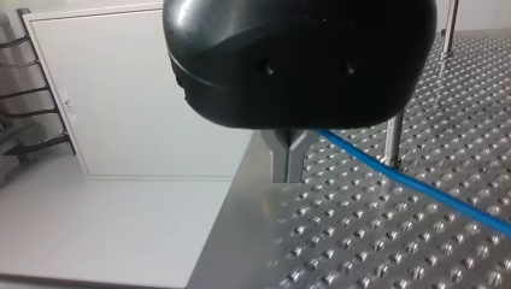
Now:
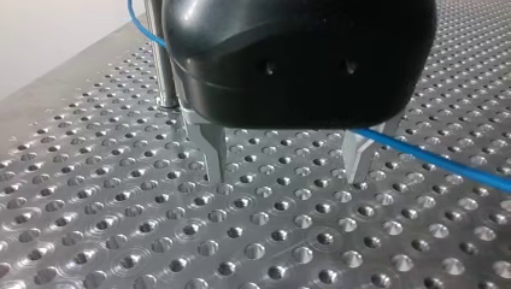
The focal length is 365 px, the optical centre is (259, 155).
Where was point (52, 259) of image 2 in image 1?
out of view
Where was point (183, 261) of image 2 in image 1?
out of view
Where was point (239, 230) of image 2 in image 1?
out of view
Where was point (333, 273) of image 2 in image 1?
out of view
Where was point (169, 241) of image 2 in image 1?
out of view
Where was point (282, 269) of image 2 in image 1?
out of view
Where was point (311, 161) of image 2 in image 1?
out of view
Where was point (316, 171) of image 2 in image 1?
out of view
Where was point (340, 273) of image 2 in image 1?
out of view
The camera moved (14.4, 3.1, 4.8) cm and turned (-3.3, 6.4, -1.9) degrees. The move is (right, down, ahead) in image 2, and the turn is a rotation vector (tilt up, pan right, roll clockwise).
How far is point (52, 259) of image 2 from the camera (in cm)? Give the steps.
Same point in image 1: out of view, so can't triangulate
Depth ≈ 15.2 cm
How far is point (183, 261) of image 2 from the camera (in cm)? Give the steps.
Same point in image 1: out of view, so can't triangulate
Depth ≈ 15.1 cm
